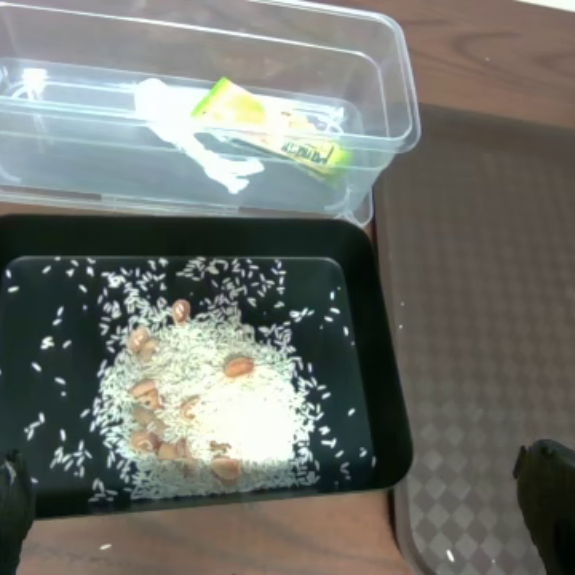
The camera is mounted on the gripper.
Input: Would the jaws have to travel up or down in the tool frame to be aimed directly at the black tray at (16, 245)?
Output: It's down in the gripper's frame.
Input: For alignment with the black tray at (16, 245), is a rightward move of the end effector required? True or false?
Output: false
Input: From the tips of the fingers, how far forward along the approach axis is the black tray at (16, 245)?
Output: Around 26.3 cm to go.
